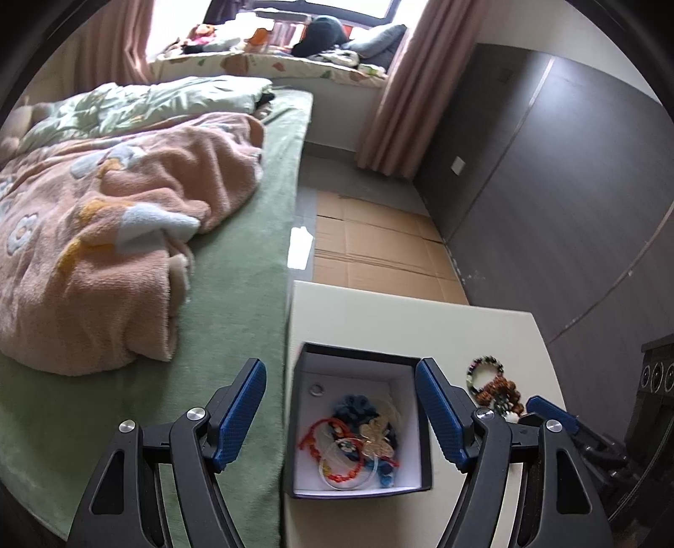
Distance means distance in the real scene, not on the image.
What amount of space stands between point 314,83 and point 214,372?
1.607m

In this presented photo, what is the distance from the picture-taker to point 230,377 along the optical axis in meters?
0.214

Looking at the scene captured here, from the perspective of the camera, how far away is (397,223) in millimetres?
1291

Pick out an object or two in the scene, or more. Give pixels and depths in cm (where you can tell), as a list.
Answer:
- dark wall (548, 190): 64.0 cm
- red cord bracelet (312, 439)
- bed (236, 270): 28.9 cm
- white table (400, 312): 32.0 cm
- small ring (316, 390)
- black box (424, 472): 15.7 cm

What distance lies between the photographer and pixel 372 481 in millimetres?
182

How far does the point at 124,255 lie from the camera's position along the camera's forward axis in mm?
176

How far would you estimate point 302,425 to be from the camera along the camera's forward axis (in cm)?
20.4

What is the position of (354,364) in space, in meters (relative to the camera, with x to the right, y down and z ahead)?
(0.013, 0.061, 0.216)

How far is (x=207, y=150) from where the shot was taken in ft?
1.012

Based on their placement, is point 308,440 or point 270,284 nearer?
point 308,440

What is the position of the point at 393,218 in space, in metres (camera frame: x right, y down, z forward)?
(0.286, -0.393, 1.312)

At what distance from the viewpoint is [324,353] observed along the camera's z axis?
202 mm

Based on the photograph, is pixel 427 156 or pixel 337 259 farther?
pixel 427 156

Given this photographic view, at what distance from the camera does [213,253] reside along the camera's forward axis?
0.293m

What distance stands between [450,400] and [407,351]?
210 mm

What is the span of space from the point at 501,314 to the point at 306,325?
0.323 meters

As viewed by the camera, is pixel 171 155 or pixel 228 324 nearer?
pixel 228 324

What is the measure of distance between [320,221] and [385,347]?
0.938 meters
